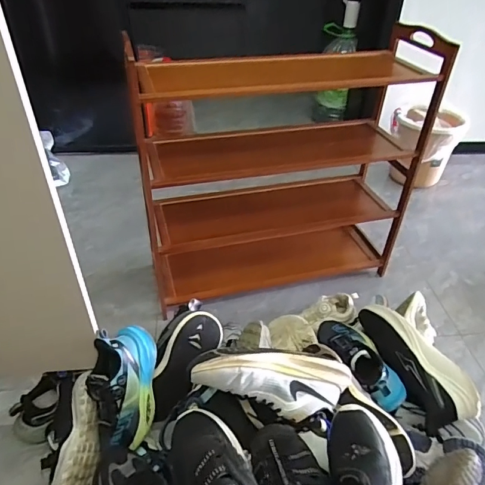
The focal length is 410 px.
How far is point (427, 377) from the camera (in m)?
0.796
